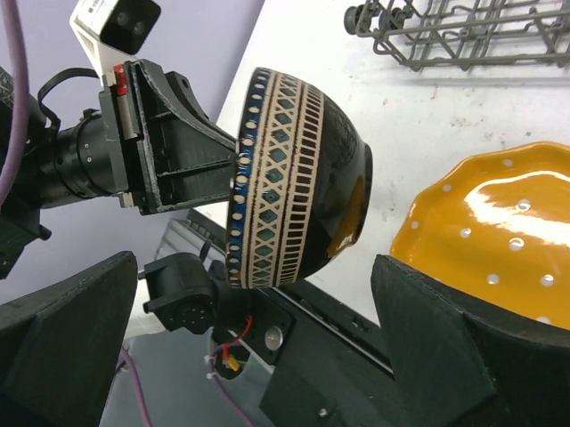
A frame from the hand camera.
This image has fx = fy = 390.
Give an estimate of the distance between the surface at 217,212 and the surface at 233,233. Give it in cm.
52.7
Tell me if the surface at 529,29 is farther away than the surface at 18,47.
yes
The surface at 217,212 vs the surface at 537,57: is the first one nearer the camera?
no
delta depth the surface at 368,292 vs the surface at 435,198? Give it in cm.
8.5
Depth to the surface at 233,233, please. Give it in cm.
14.9
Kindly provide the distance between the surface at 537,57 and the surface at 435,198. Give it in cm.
14.7
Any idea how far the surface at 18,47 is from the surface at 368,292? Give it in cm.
37.0
